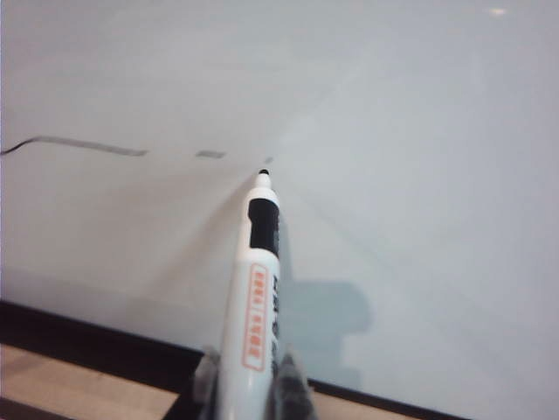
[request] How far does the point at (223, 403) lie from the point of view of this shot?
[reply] 8.4 cm
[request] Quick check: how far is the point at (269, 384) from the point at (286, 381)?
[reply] 0.6 cm
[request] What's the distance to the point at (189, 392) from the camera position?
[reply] 8.3 cm
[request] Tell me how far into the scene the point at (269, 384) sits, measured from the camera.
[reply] 8.9 cm
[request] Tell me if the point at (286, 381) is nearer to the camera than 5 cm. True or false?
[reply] False
